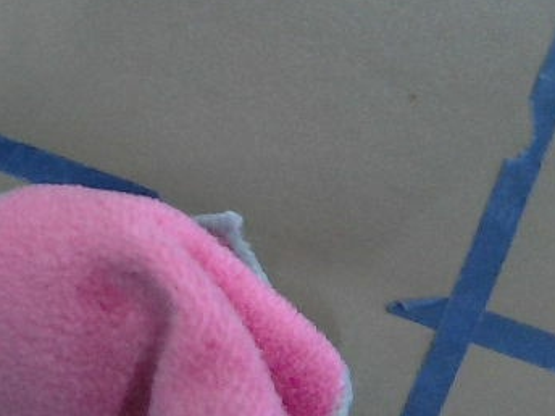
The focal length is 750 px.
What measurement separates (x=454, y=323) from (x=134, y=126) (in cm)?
10.1

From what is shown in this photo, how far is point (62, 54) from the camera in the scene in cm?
19.2

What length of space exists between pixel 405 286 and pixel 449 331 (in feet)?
0.056

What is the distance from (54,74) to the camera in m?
0.193

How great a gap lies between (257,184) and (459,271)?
5.9 centimetres

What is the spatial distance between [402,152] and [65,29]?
9.5 cm

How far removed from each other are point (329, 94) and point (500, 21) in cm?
4.8

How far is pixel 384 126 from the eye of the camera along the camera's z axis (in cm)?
20.0

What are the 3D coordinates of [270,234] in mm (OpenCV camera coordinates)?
(-2, 7, 203)

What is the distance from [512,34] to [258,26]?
0.066m

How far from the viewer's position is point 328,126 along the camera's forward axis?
200 mm

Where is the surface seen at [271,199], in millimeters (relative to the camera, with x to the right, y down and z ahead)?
(-2, -2, 202)

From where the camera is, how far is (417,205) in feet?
0.670

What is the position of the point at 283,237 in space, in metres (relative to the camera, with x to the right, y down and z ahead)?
(0.001, 0.008, 0.203)

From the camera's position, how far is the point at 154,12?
0.192m

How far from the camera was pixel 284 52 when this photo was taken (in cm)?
19.6

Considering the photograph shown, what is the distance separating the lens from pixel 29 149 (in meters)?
0.196

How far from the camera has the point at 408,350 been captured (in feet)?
0.689
